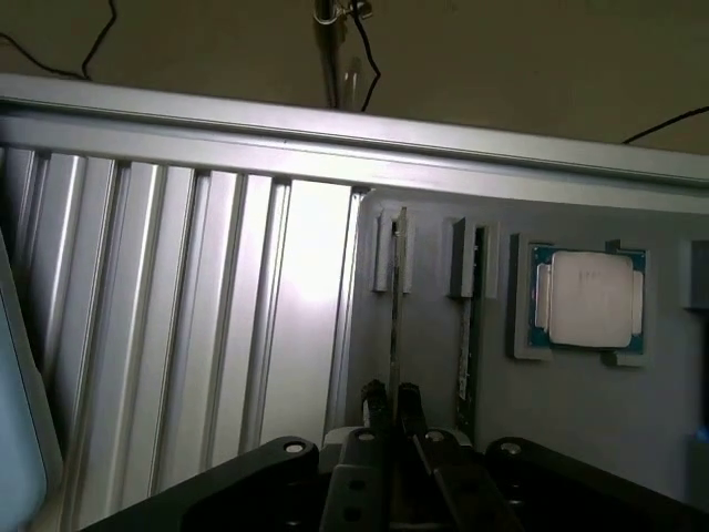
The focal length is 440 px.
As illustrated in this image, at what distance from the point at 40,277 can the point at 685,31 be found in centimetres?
151.8

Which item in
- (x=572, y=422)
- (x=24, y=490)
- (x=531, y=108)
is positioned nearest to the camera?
(x=24, y=490)

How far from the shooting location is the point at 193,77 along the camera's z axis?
107.3 cm

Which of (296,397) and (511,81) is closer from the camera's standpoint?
(296,397)

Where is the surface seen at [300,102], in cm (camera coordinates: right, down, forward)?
(-13.2, -41.9, 108.2)

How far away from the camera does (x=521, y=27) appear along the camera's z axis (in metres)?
1.118

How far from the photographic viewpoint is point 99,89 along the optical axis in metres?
0.213

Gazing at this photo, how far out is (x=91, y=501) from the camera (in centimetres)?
20.3

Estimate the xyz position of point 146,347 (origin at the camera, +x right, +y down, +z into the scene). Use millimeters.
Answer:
(-100, 37, 209)

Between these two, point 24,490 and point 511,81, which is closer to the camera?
point 24,490

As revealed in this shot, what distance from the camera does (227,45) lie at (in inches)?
42.63

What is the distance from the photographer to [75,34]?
3.513 ft

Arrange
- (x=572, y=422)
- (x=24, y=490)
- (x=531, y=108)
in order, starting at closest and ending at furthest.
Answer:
(x=24, y=490)
(x=572, y=422)
(x=531, y=108)

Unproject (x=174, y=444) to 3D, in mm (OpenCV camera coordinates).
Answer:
(-86, 84, 208)

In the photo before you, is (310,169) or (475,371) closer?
(475,371)

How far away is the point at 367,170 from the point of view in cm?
21.5

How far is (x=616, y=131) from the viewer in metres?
1.106

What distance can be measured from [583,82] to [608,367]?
115.3 centimetres

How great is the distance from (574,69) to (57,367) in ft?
4.216

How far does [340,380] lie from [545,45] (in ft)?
3.984

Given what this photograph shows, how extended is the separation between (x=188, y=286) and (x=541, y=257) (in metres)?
0.167

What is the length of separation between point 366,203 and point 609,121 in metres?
1.163

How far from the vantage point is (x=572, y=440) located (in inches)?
7.93
